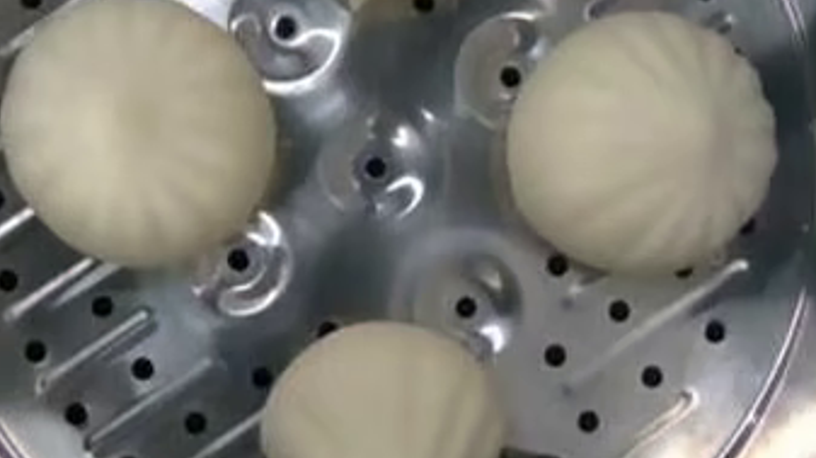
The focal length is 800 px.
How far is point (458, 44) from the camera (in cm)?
24.9
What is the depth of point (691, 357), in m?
0.245
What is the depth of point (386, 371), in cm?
22.5
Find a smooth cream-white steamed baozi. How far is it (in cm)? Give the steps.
Location: (642, 153)
Endpoints: (509, 142), (773, 142)
Size in the image = 773 - 509 = 264 px
Actual size ~ 6.8 cm
Distance from the camera = focal length * actual size / size in the image = 800 * 6.8 / 264 = 20.6 cm
